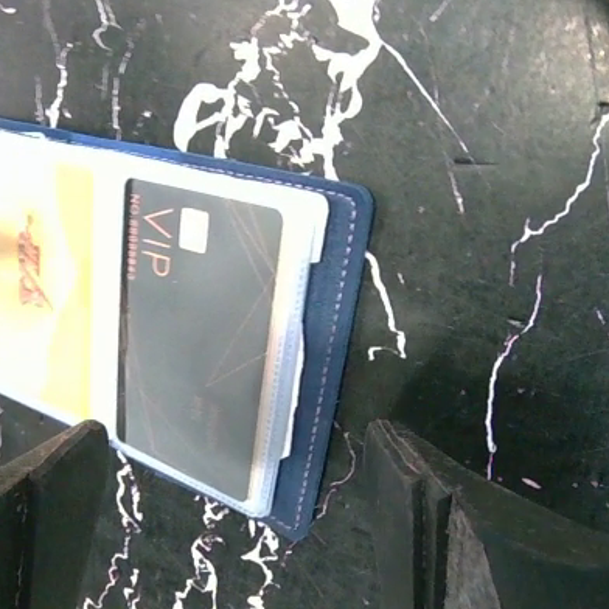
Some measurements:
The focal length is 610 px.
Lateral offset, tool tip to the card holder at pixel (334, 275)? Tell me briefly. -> Approximately 2.5 cm to the right.
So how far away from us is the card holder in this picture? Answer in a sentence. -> It's about 15.3 cm away.
